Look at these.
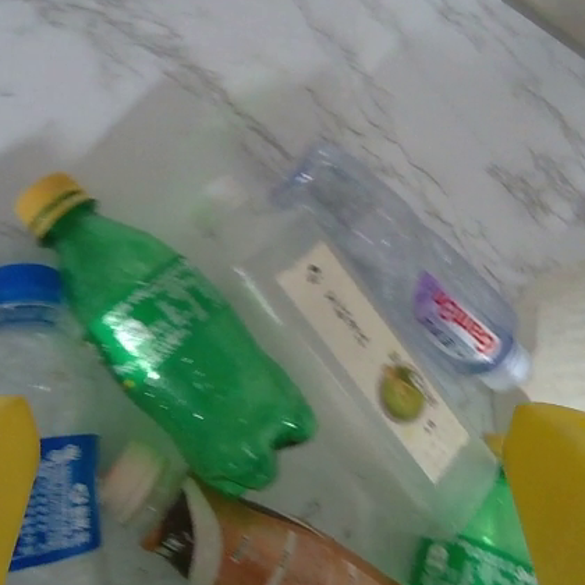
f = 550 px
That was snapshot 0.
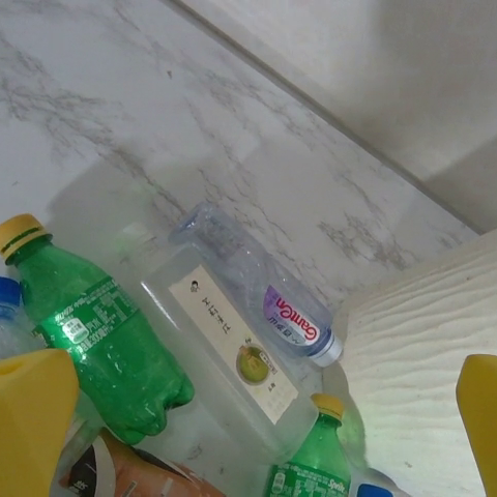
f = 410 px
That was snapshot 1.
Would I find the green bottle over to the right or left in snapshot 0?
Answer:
Left
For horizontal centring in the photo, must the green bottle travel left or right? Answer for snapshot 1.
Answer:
Right
